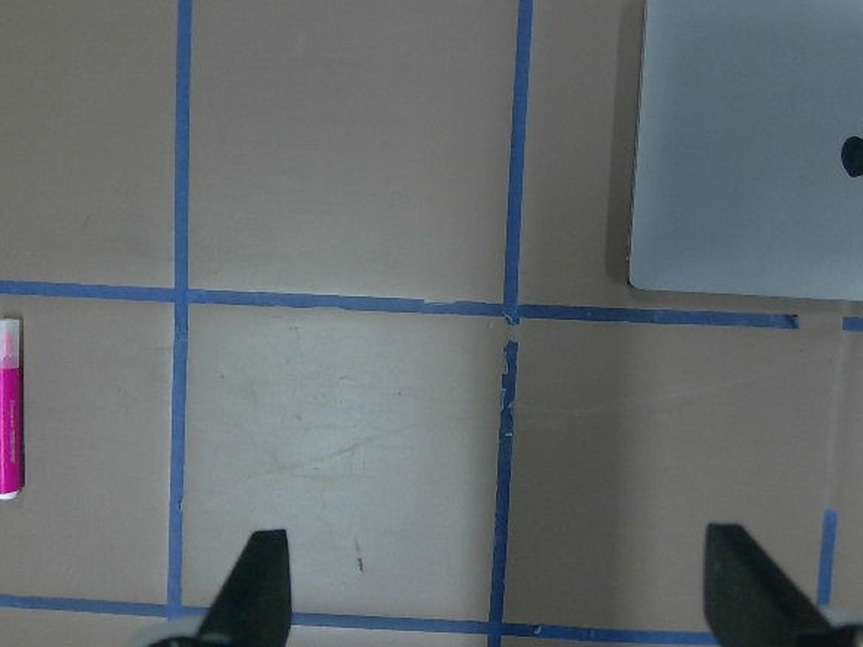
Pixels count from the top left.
Along its own axes, the gripper should go toward the notebook located at <769, 154> by 21.6 cm right and 12.3 cm up.
Depth-wise, along the approach, the notebook located at <769, 154> lies in front of the fingers by 32.2 cm.
